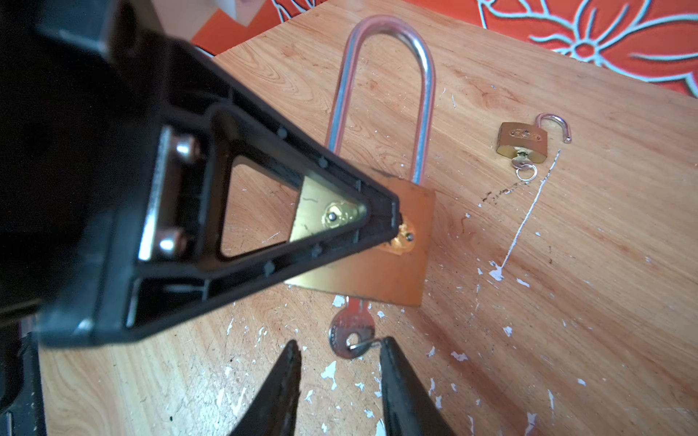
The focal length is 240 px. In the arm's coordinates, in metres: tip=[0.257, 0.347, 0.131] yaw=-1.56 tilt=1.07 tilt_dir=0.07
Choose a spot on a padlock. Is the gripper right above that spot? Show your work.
Padlock: pixel (381, 264)
Going straight down, the gripper lands at: (354, 370)
Error right in the image ≈ 0.018 m
Error up in the image ≈ 0.025 m
Image right, in the arm's axes = (cos(yaw), sin(yaw)) = (cos(-1.56), sin(-1.56)) = (0.011, -1.000)
Image up, in the arm's axes = (-sin(yaw), cos(yaw)) = (1.000, 0.011)
Move = error right × image right + error up × image up = 0.018 × (0.011, -1.000) + 0.025 × (1.000, 0.011) = (0.025, -0.018) m
New position = tip + move = (0.257, 0.347) + (0.025, -0.018) = (0.282, 0.329) m
Distance to move = √(0.025² + (-0.018)²) = 0.031 m
Lined up (within 0.02 m)? 0.031 ≥ 0.02, so no
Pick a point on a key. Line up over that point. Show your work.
Key: pixel (348, 329)
Going straight down, the gripper lands at: (354, 370)
Error right in the image ≈ 0.004 m
Error up in the image ≈ 0.007 m
Image right, in the arm's axes = (cos(yaw), sin(yaw)) = (cos(-1.56), sin(-1.56)) = (0.011, -1.000)
Image up, in the arm's axes = (-sin(yaw), cos(yaw)) = (1.000, 0.011)
Move = error right × image right + error up × image up = 0.004 × (0.011, -1.000) + 0.007 × (1.000, 0.011) = (0.007, -0.004) m
New position = tip + move = (0.257, 0.347) + (0.007, -0.004) = (0.264, 0.343) m
Distance to move = √(0.007² + (-0.004)²) = 0.008 m
Lined up before the move (within 0.02 m)? 0.008 < 0.02, so yes
